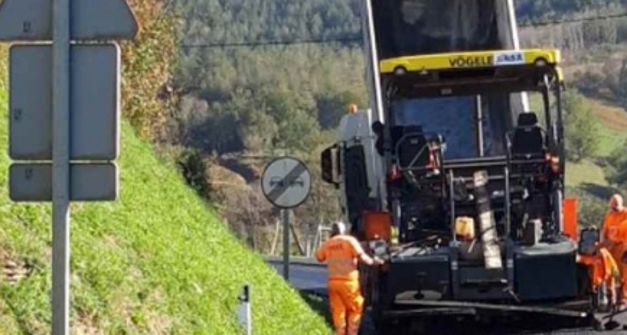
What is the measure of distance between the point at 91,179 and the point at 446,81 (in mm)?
9423

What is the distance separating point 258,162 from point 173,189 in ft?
141

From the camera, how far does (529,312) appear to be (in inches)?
727

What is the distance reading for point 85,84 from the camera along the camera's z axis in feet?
32.6

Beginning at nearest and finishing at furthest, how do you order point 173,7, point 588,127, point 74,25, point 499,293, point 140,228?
point 74,25, point 140,228, point 499,293, point 173,7, point 588,127

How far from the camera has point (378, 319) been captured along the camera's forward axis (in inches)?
712

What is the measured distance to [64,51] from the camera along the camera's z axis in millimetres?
9884

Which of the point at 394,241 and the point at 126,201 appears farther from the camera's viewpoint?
the point at 394,241

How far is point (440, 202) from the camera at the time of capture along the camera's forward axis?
1883 centimetres

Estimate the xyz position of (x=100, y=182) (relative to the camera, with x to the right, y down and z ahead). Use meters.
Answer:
(-1.24, 0.09, 9.89)

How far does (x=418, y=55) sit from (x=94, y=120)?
10.4m

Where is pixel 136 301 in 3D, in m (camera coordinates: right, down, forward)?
(-1.22, 0.92, 11.71)

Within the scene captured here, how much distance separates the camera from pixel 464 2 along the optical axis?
20.9m

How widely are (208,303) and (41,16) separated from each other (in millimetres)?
3754

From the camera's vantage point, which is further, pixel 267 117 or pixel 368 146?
pixel 267 117

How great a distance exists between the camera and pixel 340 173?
69.8 ft

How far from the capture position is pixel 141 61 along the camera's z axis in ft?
67.3

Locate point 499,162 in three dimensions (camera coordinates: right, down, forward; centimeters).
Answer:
(205, -6, 1859)

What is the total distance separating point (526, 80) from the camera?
18.9m

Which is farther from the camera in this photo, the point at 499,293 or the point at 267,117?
the point at 267,117

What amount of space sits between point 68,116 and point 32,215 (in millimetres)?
2161

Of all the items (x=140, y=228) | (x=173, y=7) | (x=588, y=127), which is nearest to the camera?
(x=140, y=228)

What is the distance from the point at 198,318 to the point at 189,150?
13.8 m
